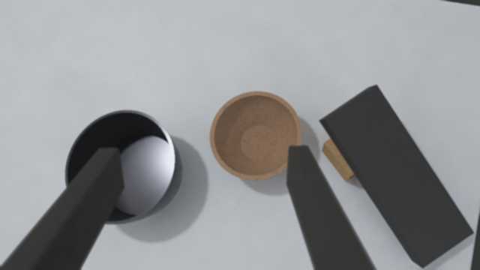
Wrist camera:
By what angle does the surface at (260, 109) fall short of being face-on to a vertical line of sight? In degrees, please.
54°
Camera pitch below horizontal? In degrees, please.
71°
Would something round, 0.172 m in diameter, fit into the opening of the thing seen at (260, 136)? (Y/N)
N
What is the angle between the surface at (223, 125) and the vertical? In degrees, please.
25°
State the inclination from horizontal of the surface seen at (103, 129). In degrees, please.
82°
